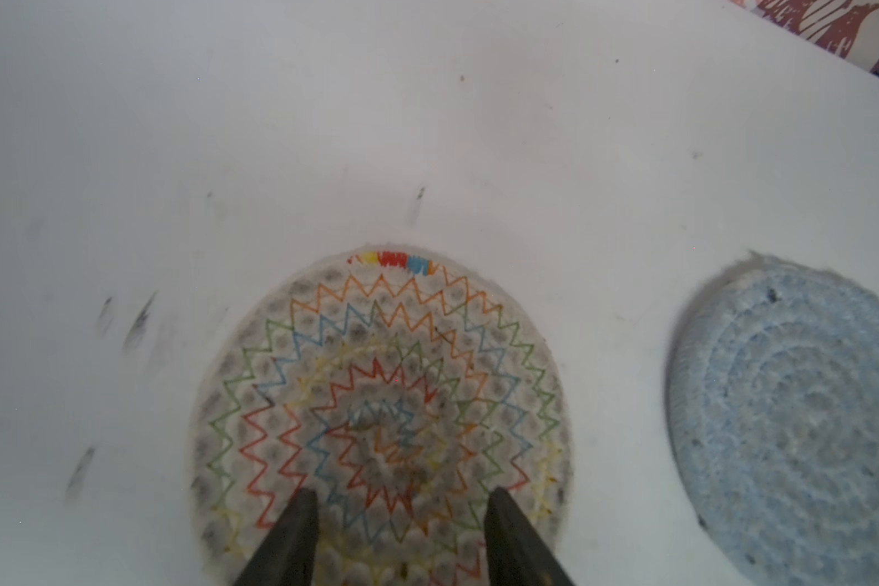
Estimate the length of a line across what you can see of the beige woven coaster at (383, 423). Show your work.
Real span ≈ 10.6 cm
Opposite edges: (192, 442), (569, 442)
Span in pixels = 569 - 192 = 377 px
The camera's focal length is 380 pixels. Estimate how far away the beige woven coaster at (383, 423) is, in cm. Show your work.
Depth = focal length × real span / span in pixels = 380 × 10.6 / 377 = 10.7 cm
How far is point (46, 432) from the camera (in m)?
0.095
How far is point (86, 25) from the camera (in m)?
0.117
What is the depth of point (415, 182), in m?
0.123
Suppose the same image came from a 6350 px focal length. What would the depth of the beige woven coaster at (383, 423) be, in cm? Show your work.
Depth = focal length × real span / span in pixels = 6350 × 10.6 / 377 = 178.5 cm
